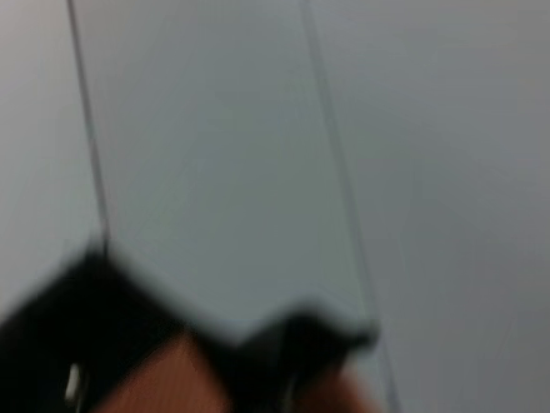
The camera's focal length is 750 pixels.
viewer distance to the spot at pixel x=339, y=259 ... 67.0 cm
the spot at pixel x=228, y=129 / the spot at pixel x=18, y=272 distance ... 32.6 cm
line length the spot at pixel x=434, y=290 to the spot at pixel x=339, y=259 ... 10.0 cm
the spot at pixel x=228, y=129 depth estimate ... 79.4 cm
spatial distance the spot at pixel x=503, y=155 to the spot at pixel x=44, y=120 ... 62.1 cm
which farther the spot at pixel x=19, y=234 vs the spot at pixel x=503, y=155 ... the spot at pixel x=19, y=234
